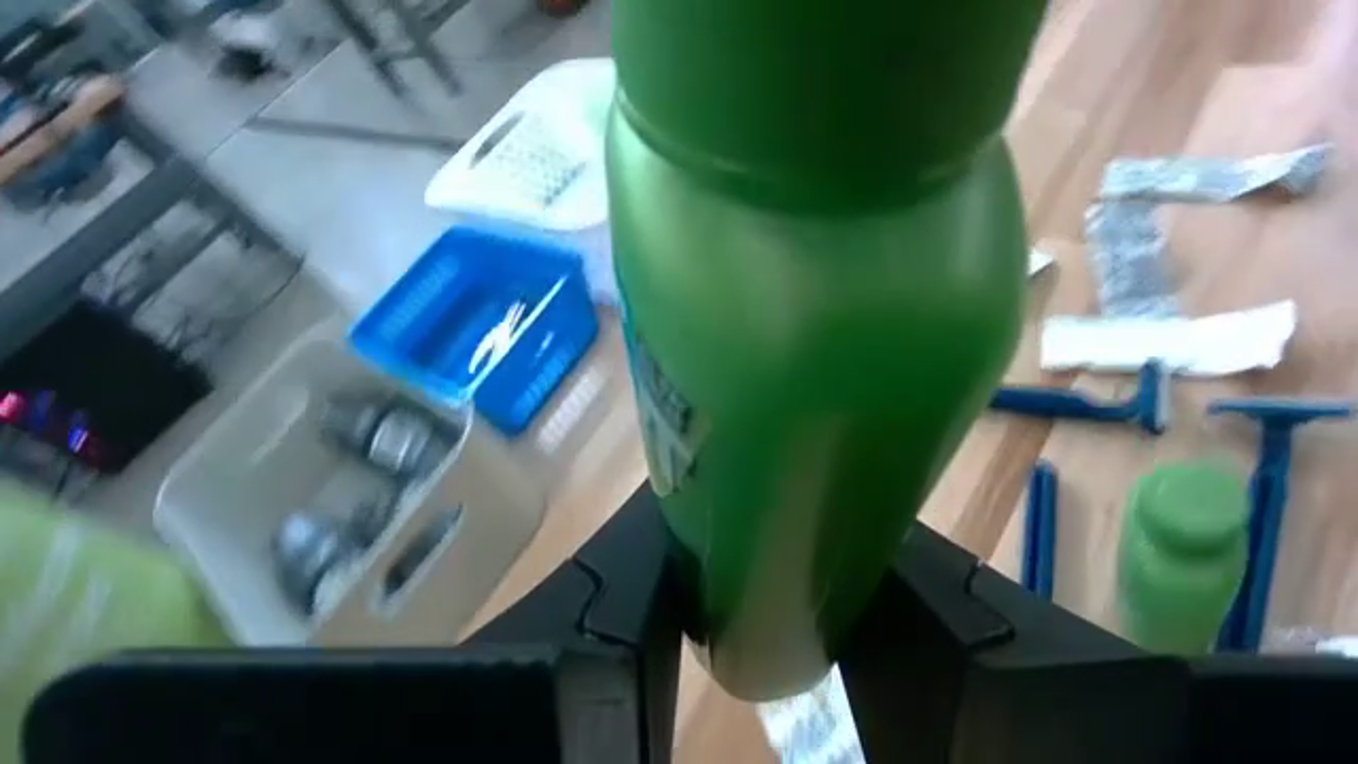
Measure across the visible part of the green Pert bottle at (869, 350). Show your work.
True span ≈ 2.8 cm
Edge pixels: (629, 350), (1013, 350)
Span in the image = 1013 - 629 = 384 px
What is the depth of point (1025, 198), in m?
0.374
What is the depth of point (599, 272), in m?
0.421
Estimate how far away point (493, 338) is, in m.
0.482
